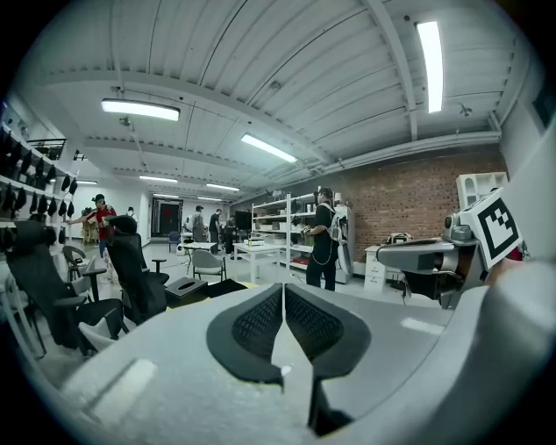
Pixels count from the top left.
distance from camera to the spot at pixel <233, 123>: 1.9 meters
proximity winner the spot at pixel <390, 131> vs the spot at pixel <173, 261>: The spot at pixel <390, 131>
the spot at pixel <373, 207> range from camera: 2.4 meters
